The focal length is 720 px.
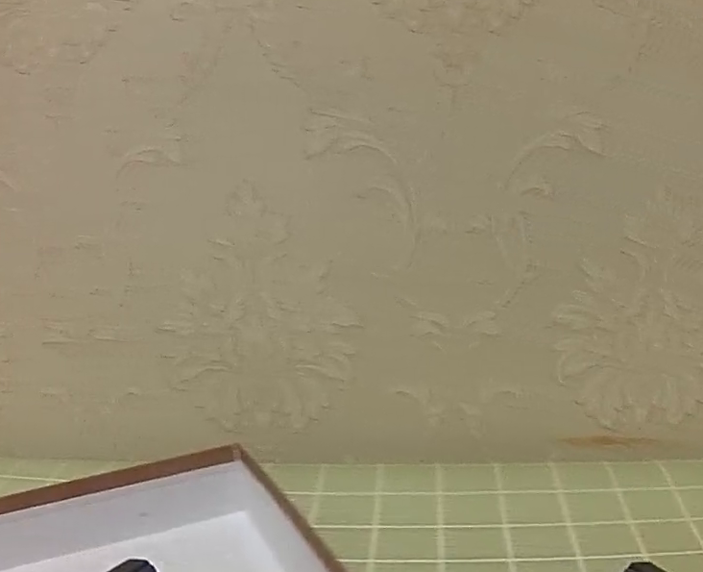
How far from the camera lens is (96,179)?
47.1cm

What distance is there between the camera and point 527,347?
47.1 cm

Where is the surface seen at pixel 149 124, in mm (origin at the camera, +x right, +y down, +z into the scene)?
(-135, -111, 460)

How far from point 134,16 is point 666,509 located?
0.47m

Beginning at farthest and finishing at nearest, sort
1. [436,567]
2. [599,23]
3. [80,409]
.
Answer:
[80,409]
[599,23]
[436,567]

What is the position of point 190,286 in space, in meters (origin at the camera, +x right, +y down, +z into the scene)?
(-0.110, -0.002, 0.483)

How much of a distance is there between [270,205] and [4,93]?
0.712 ft

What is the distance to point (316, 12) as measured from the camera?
435 mm

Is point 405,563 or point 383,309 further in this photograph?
point 383,309

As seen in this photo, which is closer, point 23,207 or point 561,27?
point 561,27

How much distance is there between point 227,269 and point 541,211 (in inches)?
8.28

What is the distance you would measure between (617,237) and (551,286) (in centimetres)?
5.5

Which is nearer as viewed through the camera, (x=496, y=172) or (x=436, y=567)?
(x=436, y=567)

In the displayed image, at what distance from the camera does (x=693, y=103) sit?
42.3 cm

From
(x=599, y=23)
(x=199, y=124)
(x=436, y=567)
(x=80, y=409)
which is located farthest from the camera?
(x=80, y=409)

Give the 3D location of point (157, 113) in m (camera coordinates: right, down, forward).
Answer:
(-0.129, -0.117, 0.458)

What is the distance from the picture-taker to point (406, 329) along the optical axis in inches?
18.75

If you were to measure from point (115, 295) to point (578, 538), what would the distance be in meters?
0.35

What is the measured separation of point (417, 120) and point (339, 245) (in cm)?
9.5

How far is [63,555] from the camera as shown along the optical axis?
0.37m

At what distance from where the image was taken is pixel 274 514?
0.36m

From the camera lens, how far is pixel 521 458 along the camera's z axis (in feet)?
1.60

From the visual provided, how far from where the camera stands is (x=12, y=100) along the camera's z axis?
0.46m
